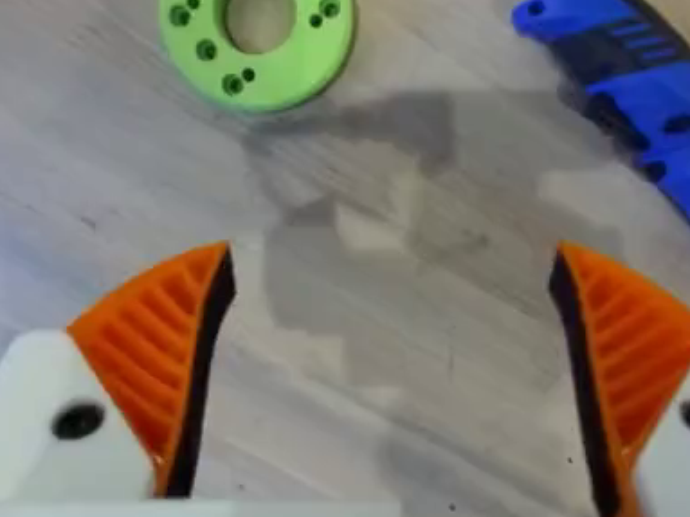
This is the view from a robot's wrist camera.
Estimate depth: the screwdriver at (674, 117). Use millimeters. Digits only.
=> 293
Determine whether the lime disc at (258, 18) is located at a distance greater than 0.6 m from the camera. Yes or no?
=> no
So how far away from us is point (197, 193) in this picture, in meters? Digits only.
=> 0.344
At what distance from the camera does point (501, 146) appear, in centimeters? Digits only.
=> 33.5
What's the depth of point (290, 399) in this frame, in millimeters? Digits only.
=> 363
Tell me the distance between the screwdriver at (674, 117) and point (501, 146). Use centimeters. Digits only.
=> 8.2
